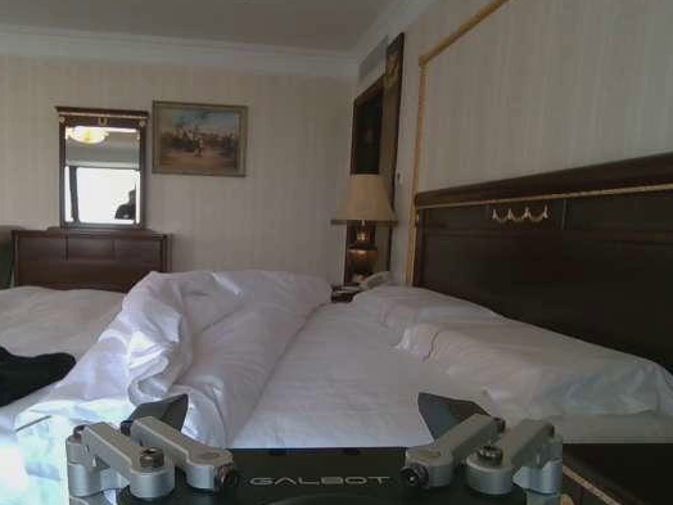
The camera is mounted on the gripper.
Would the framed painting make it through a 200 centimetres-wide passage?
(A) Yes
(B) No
A
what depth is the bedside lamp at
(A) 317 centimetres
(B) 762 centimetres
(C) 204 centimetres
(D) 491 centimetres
A
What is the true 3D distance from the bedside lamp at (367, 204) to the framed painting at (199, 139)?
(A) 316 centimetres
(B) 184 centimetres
B
